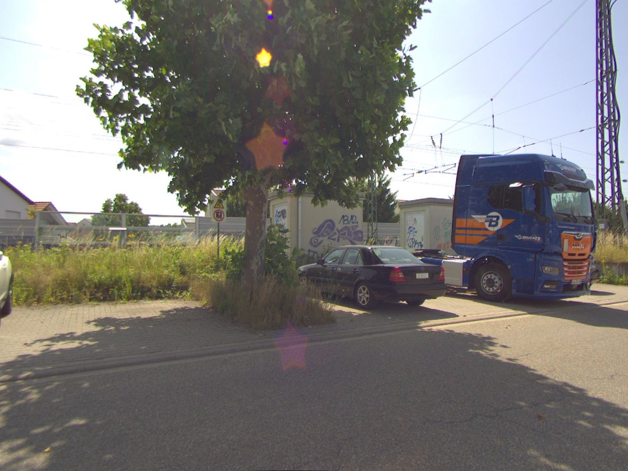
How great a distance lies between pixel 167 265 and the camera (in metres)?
10.4

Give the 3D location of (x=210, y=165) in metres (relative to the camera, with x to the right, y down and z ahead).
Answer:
(-2.38, -1.53, 8.71)

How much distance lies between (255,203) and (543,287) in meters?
7.04

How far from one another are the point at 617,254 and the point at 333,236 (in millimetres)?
12016

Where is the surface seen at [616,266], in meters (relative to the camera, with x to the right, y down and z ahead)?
(12.20, 1.20, 16.27)

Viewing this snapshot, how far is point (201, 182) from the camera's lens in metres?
8.93

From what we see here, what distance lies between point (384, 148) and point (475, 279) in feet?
17.2

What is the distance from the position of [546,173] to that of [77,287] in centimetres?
1151

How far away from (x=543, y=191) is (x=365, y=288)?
4.85m

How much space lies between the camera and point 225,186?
9.07m

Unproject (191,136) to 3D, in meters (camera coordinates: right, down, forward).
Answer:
(-2.27, -1.75, 7.03)

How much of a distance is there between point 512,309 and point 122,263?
9.75m

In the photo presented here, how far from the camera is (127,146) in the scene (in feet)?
26.3

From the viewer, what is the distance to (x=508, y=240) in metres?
10.00

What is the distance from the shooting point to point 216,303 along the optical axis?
7.41 metres

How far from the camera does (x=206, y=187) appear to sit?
29.5 feet

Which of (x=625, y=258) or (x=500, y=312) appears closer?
(x=500, y=312)

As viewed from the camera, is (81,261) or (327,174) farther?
(81,261)

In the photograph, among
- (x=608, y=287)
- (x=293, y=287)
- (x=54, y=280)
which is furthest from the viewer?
(x=608, y=287)

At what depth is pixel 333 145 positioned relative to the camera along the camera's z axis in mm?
8125

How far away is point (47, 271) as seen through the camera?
29.2ft

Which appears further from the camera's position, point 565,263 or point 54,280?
point 565,263

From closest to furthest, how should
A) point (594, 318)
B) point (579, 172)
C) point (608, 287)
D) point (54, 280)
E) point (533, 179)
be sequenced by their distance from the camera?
point (594, 318) < point (54, 280) < point (533, 179) < point (579, 172) < point (608, 287)
